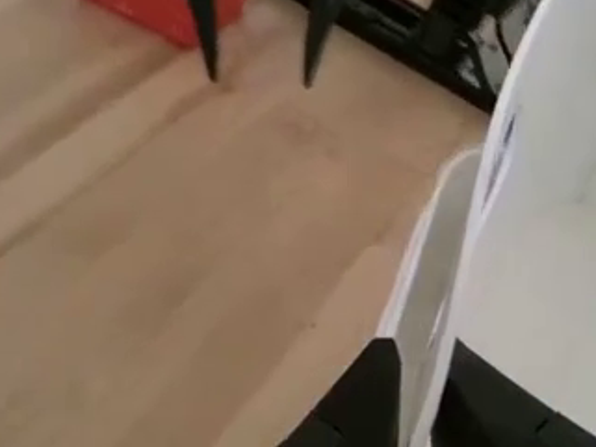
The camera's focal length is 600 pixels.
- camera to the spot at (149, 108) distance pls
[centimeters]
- 50.8 cm
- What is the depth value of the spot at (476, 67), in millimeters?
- 576 mm
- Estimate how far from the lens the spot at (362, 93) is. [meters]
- 0.565 m
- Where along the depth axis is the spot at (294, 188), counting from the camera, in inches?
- 19.0 in
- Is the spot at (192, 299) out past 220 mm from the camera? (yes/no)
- yes
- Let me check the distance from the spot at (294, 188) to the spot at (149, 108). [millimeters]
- 137 mm
